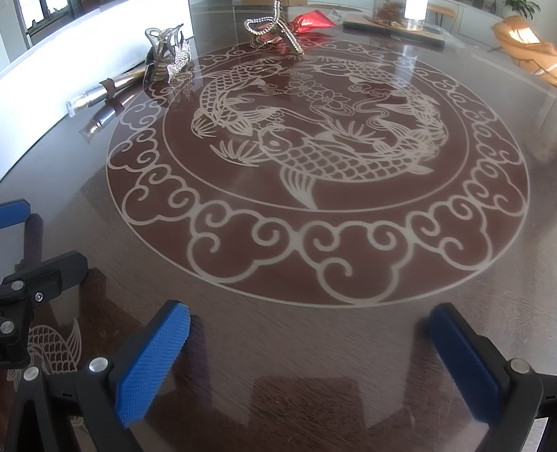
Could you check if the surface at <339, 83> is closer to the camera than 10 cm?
no
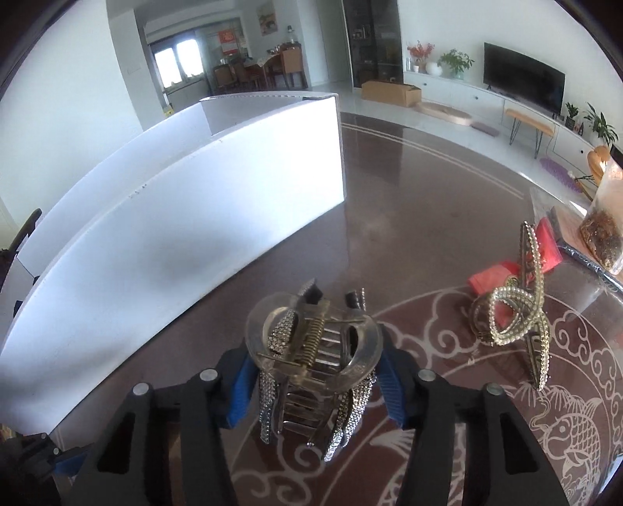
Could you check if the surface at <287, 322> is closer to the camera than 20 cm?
yes
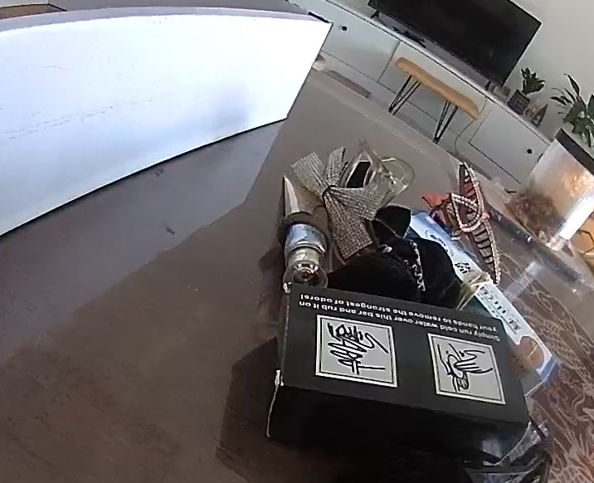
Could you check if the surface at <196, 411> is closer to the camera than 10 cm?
no
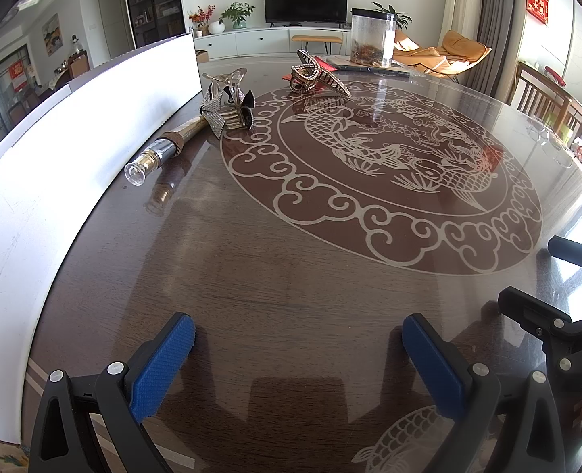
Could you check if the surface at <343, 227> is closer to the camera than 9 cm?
no
